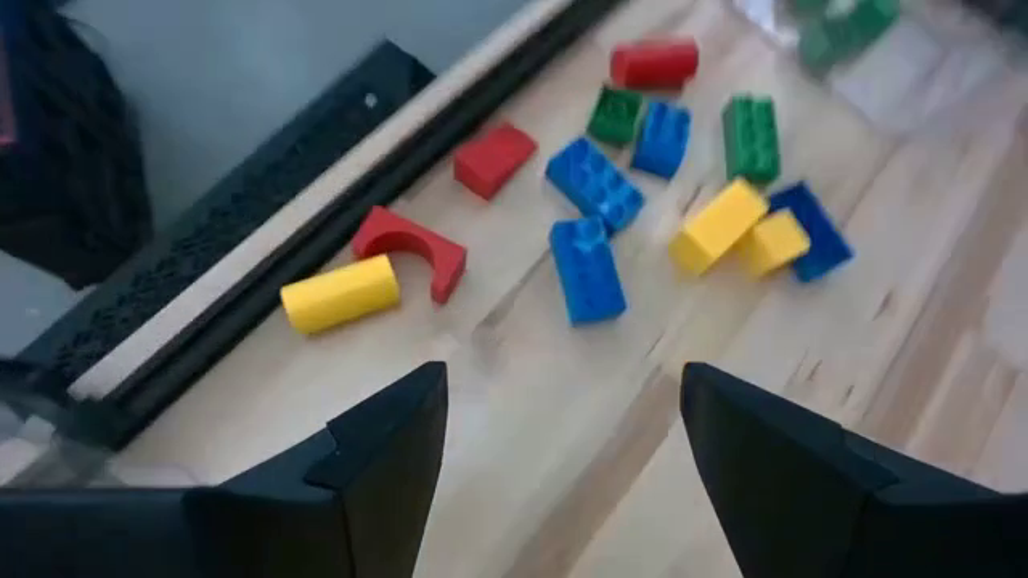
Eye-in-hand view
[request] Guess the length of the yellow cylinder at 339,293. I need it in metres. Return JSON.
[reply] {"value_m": 0.062}
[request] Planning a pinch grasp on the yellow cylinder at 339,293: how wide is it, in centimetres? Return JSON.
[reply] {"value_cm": 3.0}
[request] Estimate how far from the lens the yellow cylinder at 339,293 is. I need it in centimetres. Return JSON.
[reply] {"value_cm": 28.7}
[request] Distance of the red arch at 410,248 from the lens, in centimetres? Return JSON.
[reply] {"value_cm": 31.9}
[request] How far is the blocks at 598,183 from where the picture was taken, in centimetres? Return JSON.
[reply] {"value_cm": 34.1}
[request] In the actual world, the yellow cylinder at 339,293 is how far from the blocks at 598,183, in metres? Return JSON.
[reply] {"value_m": 0.176}
